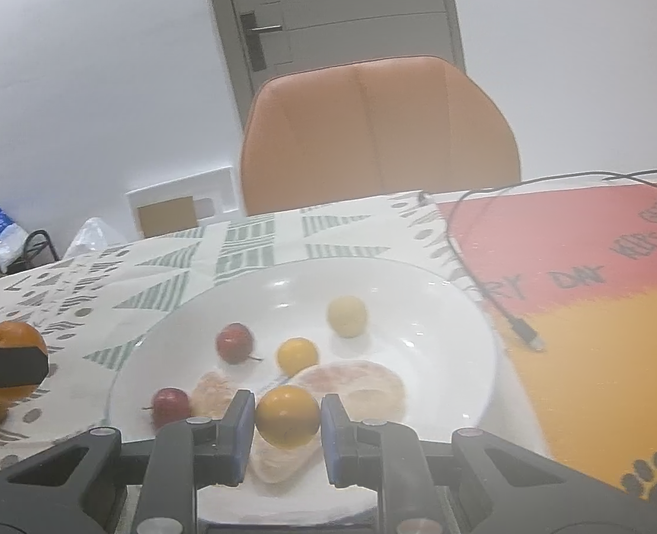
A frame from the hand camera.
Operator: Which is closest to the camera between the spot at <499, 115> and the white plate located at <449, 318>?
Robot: the white plate located at <449, 318>
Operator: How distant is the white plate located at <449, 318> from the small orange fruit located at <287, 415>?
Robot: 145 millimetres
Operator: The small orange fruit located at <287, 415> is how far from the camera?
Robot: 126 millimetres
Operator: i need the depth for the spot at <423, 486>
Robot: 68 millimetres
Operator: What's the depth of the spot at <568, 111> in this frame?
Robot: 959 millimetres
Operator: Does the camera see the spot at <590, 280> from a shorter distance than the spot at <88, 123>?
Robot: yes
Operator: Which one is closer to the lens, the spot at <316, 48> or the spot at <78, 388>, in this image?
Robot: the spot at <78, 388>
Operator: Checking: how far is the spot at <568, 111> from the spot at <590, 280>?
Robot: 861 millimetres
